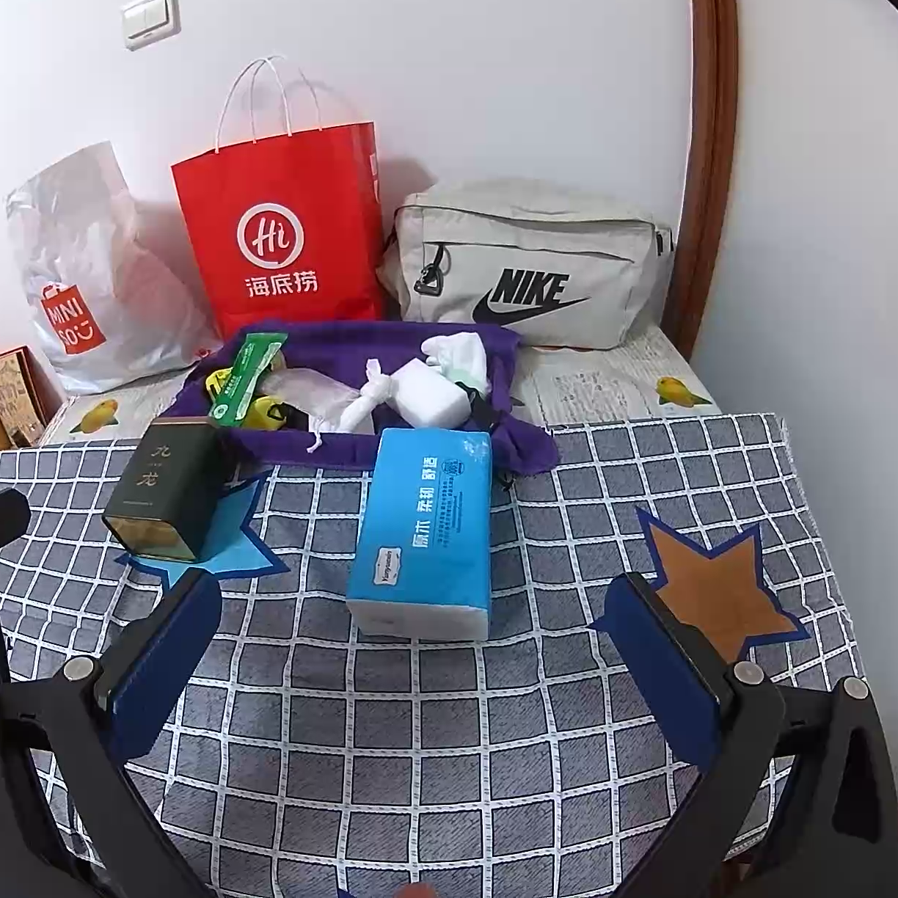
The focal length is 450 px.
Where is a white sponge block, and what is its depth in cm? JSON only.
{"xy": [426, 399], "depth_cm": 41.6}
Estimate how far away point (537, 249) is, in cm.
49.0
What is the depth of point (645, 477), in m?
0.380
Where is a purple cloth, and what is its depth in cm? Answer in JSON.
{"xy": [337, 349], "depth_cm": 55.3}
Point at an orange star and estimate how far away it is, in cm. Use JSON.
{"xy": [716, 591], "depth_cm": 29.0}
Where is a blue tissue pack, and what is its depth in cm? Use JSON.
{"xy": [418, 581], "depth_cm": 26.7}
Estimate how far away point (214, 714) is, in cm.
25.0
